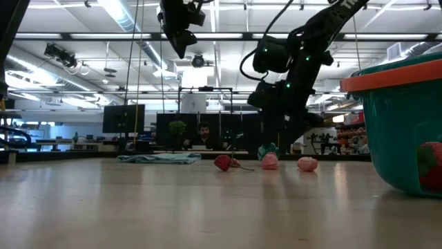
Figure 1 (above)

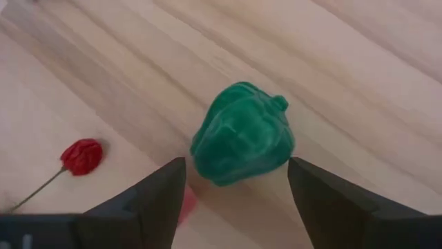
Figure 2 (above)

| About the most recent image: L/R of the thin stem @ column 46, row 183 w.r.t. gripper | left |
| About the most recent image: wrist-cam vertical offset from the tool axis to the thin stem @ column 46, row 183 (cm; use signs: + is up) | -4.1 |
